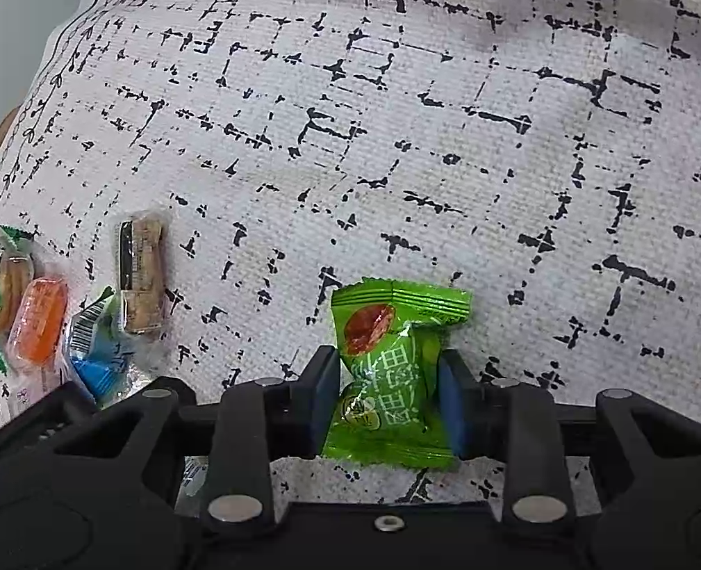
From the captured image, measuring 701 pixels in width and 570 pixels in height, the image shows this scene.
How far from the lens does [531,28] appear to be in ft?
0.521

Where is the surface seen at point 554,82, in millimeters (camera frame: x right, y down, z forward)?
(69, -68, 156)

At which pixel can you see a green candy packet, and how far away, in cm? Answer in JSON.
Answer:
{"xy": [392, 375], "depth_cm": 13.1}

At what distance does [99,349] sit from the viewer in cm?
20.8

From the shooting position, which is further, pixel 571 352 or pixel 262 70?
pixel 262 70

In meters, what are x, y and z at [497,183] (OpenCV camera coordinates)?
(0.049, -0.033, 0.165)

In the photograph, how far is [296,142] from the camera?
0.686ft

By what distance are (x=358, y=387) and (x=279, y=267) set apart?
7.4 centimetres

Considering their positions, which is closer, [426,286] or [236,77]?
[426,286]

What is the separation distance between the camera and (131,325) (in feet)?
0.665

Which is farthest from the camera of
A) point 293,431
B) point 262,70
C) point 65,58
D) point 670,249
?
point 65,58

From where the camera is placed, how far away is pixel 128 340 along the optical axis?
8.32 inches

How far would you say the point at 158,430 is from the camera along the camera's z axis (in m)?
0.080

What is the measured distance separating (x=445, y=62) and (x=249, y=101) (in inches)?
3.64

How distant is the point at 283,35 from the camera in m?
0.221

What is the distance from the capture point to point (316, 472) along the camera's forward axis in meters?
0.174

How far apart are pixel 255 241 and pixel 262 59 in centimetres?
9.1

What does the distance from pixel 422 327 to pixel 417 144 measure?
80mm
